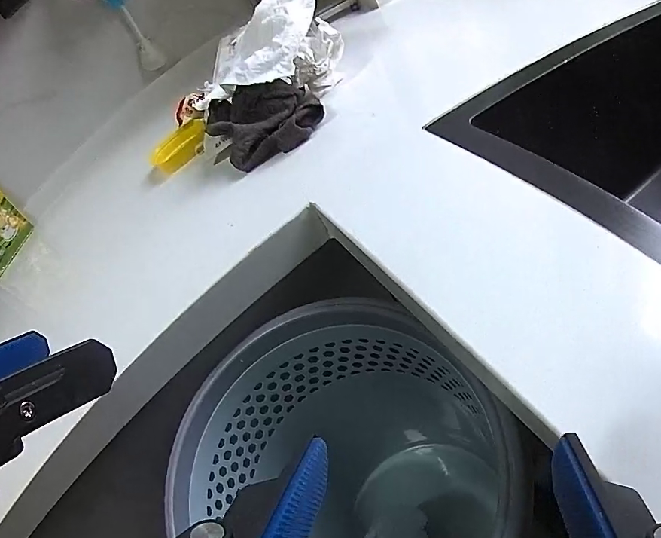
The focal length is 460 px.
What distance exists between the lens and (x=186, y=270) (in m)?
0.345

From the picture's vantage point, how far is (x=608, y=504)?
71mm

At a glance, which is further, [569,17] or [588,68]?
[569,17]

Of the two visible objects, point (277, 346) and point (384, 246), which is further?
point (277, 346)

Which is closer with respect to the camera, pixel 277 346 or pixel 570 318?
pixel 570 318

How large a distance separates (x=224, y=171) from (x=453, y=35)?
261mm

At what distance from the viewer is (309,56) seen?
404 mm

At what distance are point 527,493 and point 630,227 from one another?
0.150 meters

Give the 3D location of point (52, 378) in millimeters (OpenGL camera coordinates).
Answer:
(-90, -29, -124)

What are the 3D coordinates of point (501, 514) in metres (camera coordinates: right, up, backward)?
(0.084, -0.125, -0.201)

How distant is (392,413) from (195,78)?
2.073ft

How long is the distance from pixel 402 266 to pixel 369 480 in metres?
0.358

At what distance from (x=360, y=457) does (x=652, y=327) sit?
0.392m

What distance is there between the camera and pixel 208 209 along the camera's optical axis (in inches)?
15.30

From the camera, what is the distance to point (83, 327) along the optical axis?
15.08 inches

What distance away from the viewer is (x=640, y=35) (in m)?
0.327

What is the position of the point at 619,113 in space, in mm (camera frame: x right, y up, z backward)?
(266, 163, -367)

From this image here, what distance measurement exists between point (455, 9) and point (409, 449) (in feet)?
1.710

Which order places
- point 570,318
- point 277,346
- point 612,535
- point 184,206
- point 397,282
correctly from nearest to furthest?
point 612,535 → point 570,318 → point 397,282 → point 277,346 → point 184,206

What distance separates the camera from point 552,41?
0.343m

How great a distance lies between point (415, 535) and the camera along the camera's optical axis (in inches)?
14.60

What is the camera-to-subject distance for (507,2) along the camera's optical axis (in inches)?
17.32

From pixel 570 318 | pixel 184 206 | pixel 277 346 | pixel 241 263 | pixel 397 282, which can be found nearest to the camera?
pixel 570 318
